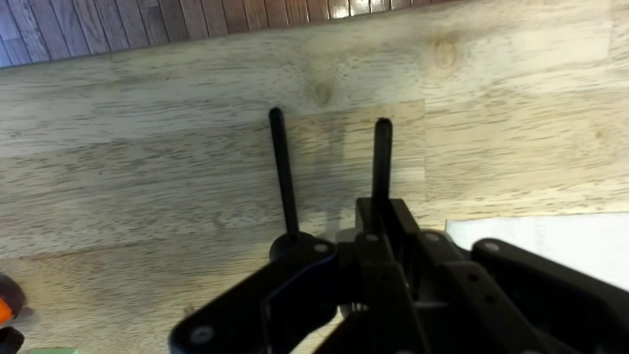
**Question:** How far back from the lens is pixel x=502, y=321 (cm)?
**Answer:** Estimated at 7.9 cm.

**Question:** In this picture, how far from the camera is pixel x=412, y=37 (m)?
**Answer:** I'd say 0.188 m.

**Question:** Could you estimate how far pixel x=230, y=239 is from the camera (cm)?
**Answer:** 22.8 cm, roughly.

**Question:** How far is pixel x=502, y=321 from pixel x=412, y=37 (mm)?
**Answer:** Around 151 mm, point to point.

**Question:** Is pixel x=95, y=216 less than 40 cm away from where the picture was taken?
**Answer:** yes

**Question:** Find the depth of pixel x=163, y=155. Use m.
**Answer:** Maybe 0.207 m.

